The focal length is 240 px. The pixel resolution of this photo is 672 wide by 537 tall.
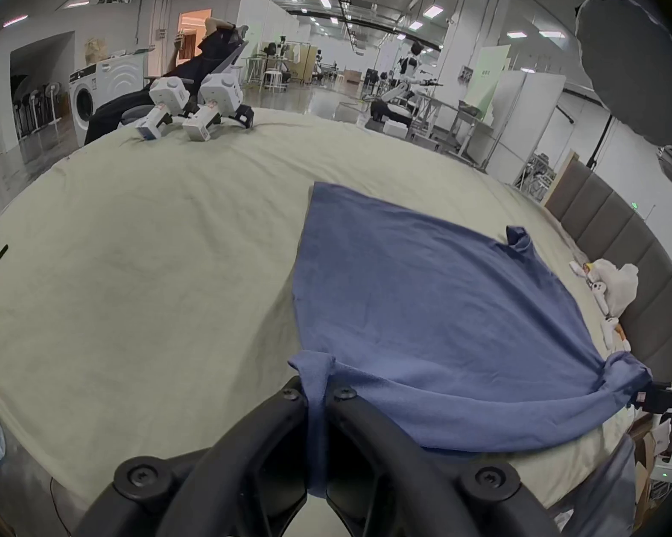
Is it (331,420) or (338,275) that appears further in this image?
(338,275)

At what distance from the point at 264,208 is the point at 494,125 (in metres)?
3.989

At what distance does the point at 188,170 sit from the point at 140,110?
3.744 ft

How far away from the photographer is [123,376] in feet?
0.458

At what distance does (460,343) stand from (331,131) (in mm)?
755

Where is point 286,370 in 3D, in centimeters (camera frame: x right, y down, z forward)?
(-4.2, 8.9, 19.4)

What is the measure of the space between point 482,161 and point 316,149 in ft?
11.960

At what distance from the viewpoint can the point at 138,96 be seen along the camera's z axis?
2.697ft

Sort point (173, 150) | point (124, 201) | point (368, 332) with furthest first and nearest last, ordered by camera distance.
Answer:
point (173, 150) → point (124, 201) → point (368, 332)

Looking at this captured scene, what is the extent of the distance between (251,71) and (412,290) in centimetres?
650.0

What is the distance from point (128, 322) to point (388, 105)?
4.117 metres

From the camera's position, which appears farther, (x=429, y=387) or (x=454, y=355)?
(x=454, y=355)

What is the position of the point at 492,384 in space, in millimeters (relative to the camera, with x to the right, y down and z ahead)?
(184, 132, 224)

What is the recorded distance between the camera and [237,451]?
5.3 cm

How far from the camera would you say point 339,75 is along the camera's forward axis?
522.8 centimetres

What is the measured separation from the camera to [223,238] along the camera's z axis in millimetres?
281

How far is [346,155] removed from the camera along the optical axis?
23.22 inches

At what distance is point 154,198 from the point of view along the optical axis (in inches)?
11.92

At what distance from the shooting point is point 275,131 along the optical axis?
62.4cm

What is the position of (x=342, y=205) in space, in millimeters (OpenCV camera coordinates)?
(11, -102, 387)

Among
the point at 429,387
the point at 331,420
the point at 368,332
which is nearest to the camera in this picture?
the point at 331,420

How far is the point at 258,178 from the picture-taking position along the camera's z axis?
0.403m

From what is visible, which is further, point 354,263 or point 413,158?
point 413,158
